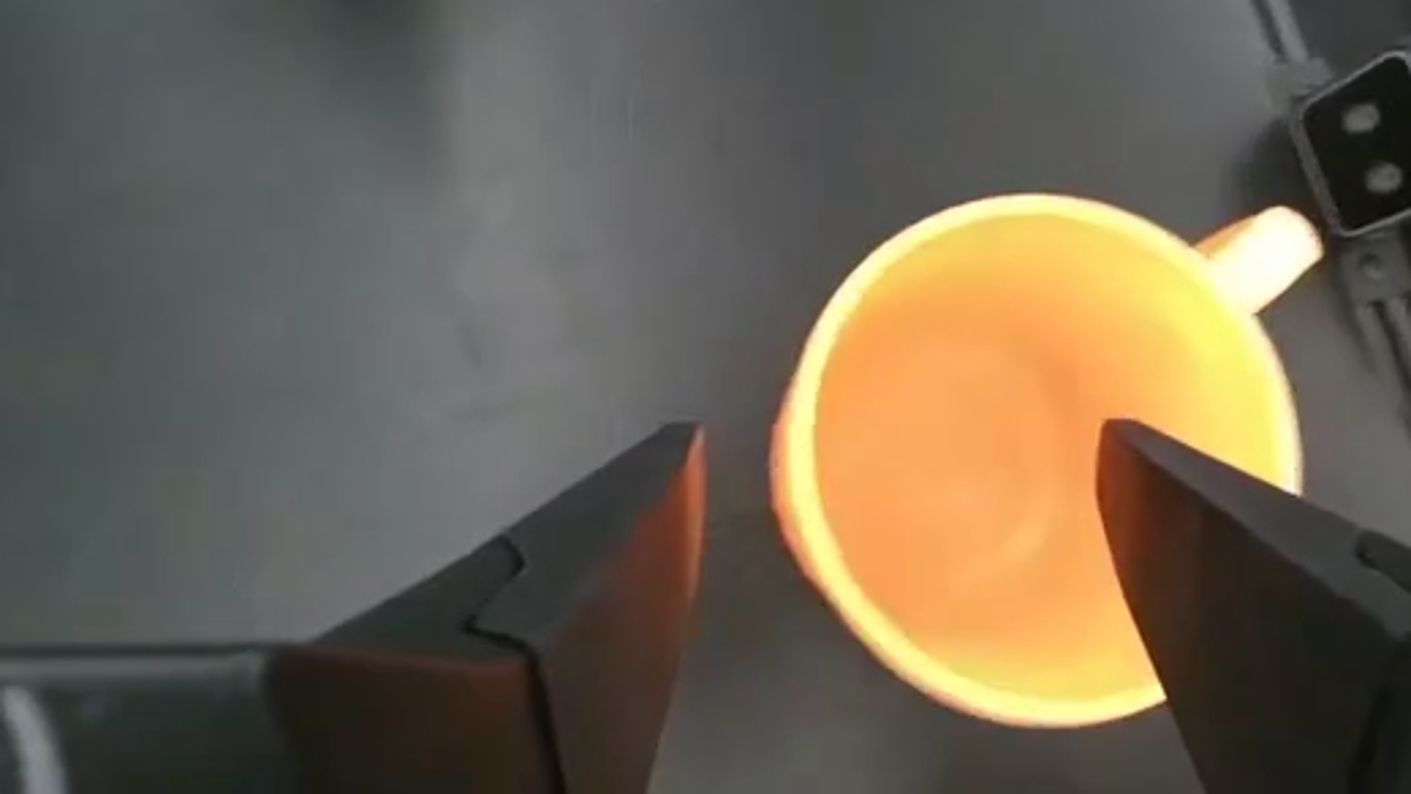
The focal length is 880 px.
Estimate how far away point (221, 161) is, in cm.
21.5
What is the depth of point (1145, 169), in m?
0.247
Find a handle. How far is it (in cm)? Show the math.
Pixel: (1262, 251)
Edge pixels: (1245, 219), (1285, 290)
Size in the image = sqrt((1285 - 1245)^2 + (290 - 219)^2) = 81 px
True size ≈ 1.5 cm
Depth = focal length * true size / size in the image = 880 * 1.5 / 81 = 16.3 cm
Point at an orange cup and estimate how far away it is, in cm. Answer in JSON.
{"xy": [942, 550], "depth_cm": 20.5}
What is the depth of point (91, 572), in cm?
19.3
